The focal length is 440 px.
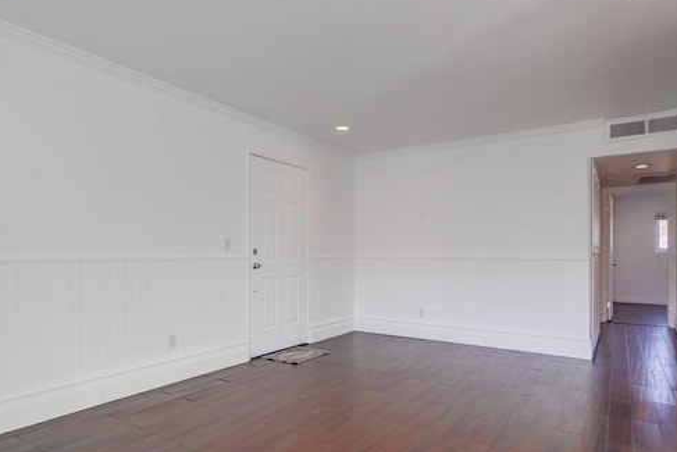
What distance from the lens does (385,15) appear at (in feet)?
8.41

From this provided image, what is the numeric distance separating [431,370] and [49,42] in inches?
157

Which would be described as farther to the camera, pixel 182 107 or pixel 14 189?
pixel 182 107

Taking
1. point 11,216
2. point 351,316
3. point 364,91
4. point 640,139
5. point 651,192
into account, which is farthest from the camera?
point 651,192

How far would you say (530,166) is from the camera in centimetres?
501

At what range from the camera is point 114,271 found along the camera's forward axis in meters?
3.35

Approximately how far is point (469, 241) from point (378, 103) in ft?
7.35

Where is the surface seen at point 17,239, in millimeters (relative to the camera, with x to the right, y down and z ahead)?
(-2070, 91, 2835)

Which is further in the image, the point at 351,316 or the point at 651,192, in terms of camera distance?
the point at 651,192

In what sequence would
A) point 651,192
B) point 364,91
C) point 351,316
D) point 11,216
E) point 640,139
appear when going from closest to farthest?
point 11,216
point 364,91
point 640,139
point 351,316
point 651,192

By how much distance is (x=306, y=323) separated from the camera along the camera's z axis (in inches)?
211

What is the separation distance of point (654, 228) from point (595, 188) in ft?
18.6

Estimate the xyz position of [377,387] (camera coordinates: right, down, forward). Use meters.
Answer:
(0.33, 1.35, 3.64)

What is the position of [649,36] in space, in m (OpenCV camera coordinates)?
(2.01, -1.22, 2.82)

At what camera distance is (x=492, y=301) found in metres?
5.17

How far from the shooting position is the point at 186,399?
333 centimetres

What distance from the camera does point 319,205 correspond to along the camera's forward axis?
5616 mm

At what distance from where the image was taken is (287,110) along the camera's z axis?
170 inches

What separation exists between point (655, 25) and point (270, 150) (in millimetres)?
3466

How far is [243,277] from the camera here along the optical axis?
446cm

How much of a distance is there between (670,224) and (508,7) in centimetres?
601

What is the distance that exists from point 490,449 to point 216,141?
339cm

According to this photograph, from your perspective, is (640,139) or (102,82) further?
(640,139)
